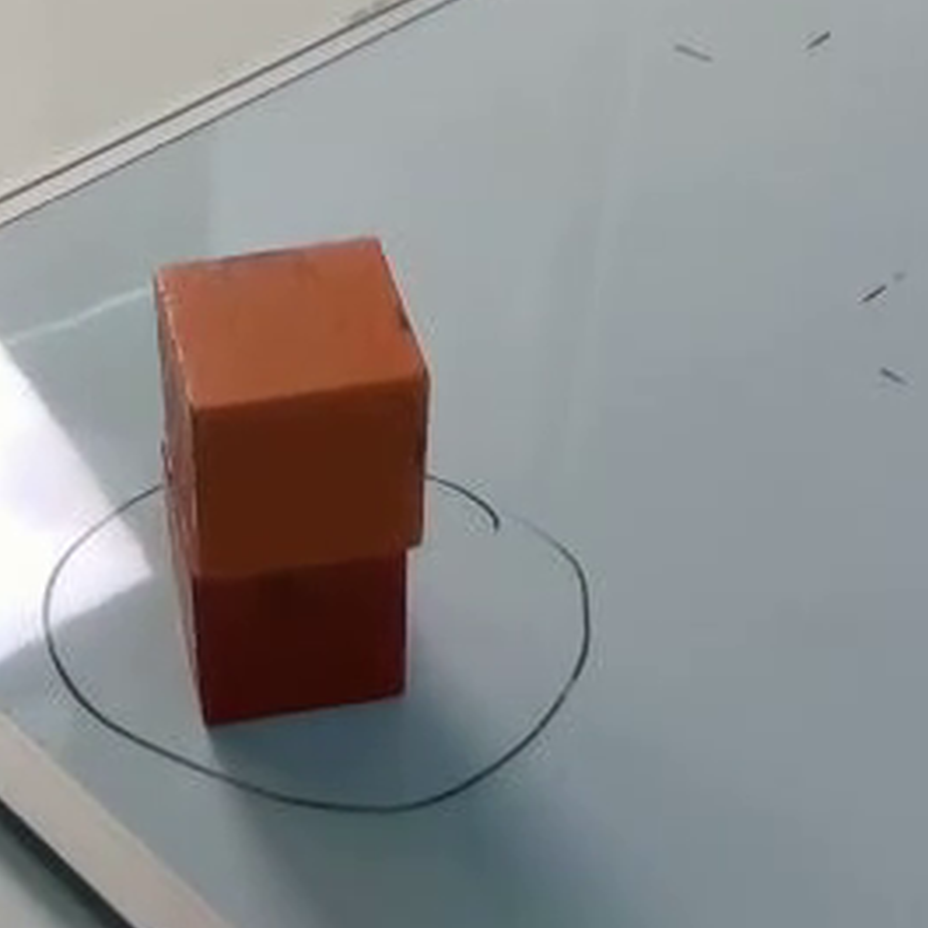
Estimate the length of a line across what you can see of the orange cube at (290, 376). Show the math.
Physical span ~ 6.9 cm
Edge pixels: (275, 254), (314, 567)
Span in the image = sqrt((314 - 275)**2 + (567 - 254)**2) = 315 px
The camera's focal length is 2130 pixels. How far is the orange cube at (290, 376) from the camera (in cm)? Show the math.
Depth = focal length * physical span / span in the image = 2130 * 6.9 / 315 = 46.7 cm
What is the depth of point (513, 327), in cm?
61.5
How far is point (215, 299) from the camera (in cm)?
46.0
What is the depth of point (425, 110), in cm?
69.0
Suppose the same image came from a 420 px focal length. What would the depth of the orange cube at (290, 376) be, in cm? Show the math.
Depth = focal length * physical span / span in the image = 420 * 6.9 / 315 = 9.2 cm
